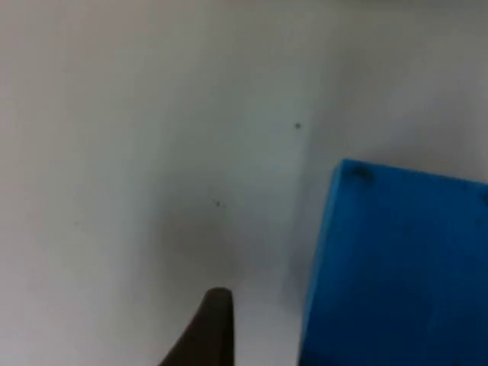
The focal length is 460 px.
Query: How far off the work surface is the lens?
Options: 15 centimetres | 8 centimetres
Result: 15 centimetres
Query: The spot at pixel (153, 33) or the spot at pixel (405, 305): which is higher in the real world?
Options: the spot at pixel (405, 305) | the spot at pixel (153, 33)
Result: the spot at pixel (405, 305)
